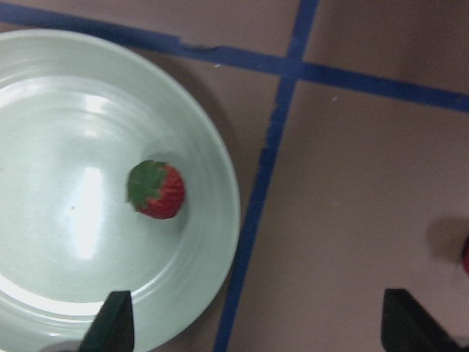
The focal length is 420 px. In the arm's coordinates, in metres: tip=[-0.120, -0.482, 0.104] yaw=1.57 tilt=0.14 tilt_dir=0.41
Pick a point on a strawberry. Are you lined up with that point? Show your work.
Strawberry: at (155, 184)
Going straight down, the gripper lands at: (241, 219)
Gap right in the image ≈ -0.045 m
Gap up in the image ≈ 0.025 m
Image right, in the arm's axes = (cos(yaw), sin(yaw)) = (cos(1.57), sin(1.57)) = (0.001, 1.000)
Image up, in the arm's axes = (-sin(yaw), cos(yaw)) = (-1.000, 0.001)
Move = gap right × image right + gap up × image up = -0.045 × (0.001, 1.000) + 0.025 × (-1.000, 0.001) = (-0.025, -0.045) m
Target = tip + move = (-0.120, -0.482) + (-0.025, -0.045) = (-0.145, -0.527) m
Distance to move = √((-0.025)² + (-0.045)²) = 0.051 m
Lined up (within 0.02 m)? 0.051 ≥ 0.02, so no
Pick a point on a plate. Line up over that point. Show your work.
Plate: at (48, 115)
Going straight down, the gripper lands at: (241, 219)
Gap right in the image ≈ -0.104 m
Gap up in the image ≈ 0.059 m
Image right, in the arm's axes = (cos(yaw), sin(yaw)) = (cos(1.57), sin(1.57)) = (0.001, 1.000)
Image up, in the arm's axes = (-sin(yaw), cos(yaw)) = (-1.000, 0.001)
Move = gap right × image right + gap up × image up = -0.104 × (0.001, 1.000) + 0.059 × (-1.000, 0.001) = (-0.059, -0.104) m
Target = tip + move = (-0.120, -0.482) + (-0.059, -0.104) = (-0.179, -0.586) m
Distance to move = √((-0.059)² + (-0.104)²) = 0.120 m
Lined up before the move (within 0.02 m)? 0.120 ≥ 0.02, so no
